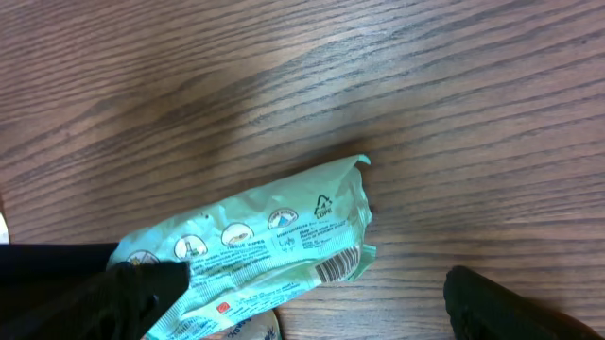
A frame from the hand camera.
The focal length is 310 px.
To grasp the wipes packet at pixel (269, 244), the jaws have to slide left.
